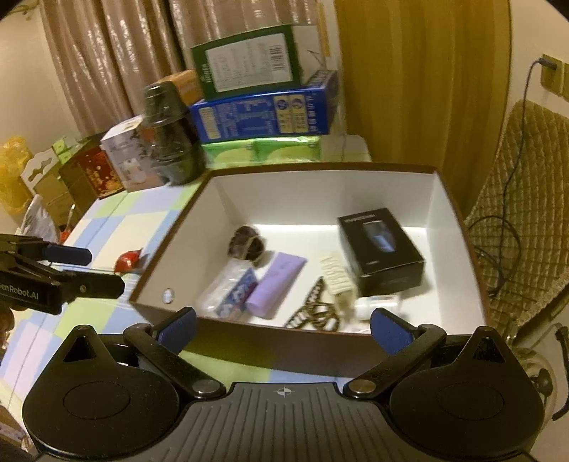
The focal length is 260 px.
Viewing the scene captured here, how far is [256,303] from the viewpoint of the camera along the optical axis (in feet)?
1.06

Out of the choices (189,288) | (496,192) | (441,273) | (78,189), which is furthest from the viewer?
(78,189)

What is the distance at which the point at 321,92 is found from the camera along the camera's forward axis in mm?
397

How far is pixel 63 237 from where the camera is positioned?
0.98 m

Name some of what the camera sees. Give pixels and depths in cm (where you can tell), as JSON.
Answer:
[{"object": "carton", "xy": [382, 247], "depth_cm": 30.5}, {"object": "cord", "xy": [317, 313]}, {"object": "white box", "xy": [448, 213], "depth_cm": 27.4}]

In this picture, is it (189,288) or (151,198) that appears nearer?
(189,288)

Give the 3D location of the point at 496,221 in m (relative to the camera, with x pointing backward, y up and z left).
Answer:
(-0.552, 0.068, -0.583)

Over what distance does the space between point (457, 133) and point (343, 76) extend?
0.37 metres

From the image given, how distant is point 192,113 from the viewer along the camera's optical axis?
0.48m

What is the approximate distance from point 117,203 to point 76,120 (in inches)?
60.93

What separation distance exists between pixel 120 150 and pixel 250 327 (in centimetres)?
60.9

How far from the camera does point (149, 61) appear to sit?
1.14 m

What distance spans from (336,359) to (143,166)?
0.63m

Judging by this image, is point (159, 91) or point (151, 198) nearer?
point (159, 91)

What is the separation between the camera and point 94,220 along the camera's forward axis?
1.977 ft

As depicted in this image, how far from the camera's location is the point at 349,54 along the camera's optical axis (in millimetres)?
498

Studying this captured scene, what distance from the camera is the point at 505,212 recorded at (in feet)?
1.68

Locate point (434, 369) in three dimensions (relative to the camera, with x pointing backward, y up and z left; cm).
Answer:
(-5.8, -3.3, -4.1)
